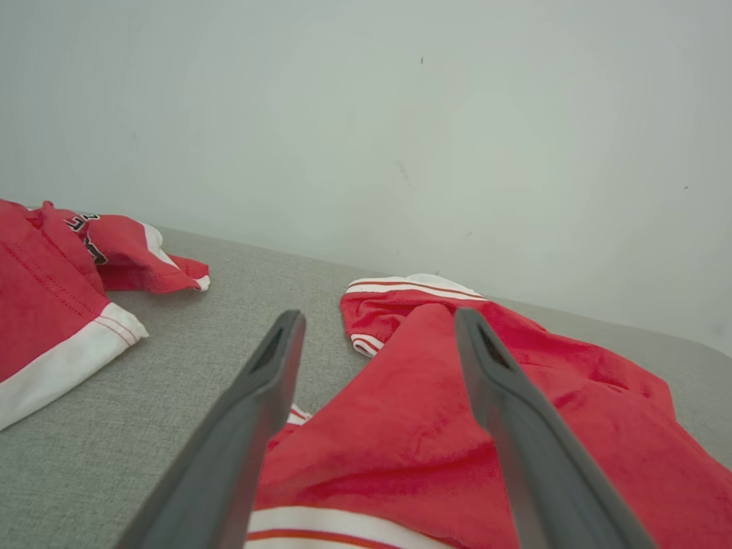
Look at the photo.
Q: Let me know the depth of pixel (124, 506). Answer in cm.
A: Its depth is about 15.8 centimetres.
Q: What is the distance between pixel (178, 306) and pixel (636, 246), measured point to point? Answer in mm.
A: Straight line: 829 millimetres.
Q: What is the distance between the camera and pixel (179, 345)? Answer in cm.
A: Its depth is about 24.4 centimetres.
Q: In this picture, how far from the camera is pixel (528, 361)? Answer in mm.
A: Depth: 293 millimetres.
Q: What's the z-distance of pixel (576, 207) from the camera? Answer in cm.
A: Its depth is about 69.2 centimetres.
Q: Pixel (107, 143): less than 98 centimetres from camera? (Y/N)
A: Y
